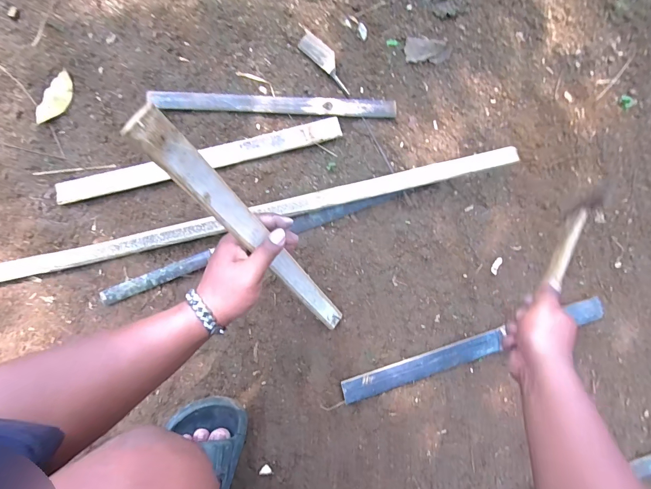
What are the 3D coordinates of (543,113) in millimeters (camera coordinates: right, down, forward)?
(408, -245, 635)

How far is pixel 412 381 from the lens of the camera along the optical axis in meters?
0.545

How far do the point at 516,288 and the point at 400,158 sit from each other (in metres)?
0.300

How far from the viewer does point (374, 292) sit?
569mm

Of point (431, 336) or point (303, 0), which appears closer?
point (431, 336)

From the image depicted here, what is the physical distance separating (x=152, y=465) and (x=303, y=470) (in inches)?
15.83

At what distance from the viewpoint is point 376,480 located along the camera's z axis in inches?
20.93

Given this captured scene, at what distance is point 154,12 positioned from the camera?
0.615 meters

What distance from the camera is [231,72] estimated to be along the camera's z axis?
0.606m

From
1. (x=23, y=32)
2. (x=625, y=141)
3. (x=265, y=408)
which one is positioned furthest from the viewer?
(x=625, y=141)

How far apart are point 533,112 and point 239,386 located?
2.332ft

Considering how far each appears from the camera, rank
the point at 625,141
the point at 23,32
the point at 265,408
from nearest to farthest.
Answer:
the point at 265,408 → the point at 23,32 → the point at 625,141

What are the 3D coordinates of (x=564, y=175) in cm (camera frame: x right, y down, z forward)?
(43.6, -12.6, 62.0)

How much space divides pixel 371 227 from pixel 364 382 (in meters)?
0.250

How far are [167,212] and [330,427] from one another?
439 millimetres

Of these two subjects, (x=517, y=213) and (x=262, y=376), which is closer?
(x=262, y=376)

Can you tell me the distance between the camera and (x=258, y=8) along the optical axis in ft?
2.026

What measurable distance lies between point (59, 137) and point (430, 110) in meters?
0.644

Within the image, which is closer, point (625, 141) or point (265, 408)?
point (265, 408)

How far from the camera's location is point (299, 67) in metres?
0.613

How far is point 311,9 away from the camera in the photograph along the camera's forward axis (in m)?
0.622

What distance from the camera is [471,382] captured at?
0.565 metres

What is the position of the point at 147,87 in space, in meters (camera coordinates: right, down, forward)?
(-0.313, -0.276, 0.595)
